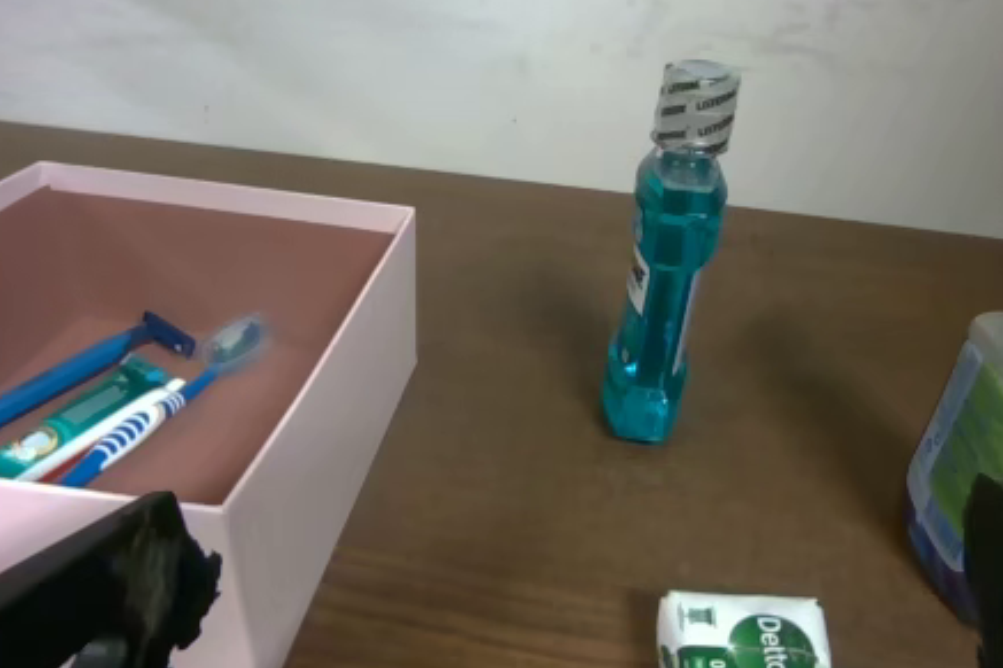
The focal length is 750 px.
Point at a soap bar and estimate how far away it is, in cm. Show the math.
Location: (724, 632)
Edge pixels: (657, 633), (825, 633)
Size in pixels = 825 − 657 = 168 px
True size ≈ 5.4 cm
Distance = focal length × true size ÷ size in pixels = 750 × 5.4 ÷ 168 = 24.1 cm
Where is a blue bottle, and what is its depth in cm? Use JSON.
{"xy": [678, 180], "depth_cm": 30.0}
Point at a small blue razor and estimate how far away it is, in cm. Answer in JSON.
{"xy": [157, 331], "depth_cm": 38.9}
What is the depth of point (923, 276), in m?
0.544
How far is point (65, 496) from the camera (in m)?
0.192
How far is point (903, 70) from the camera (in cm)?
55.9
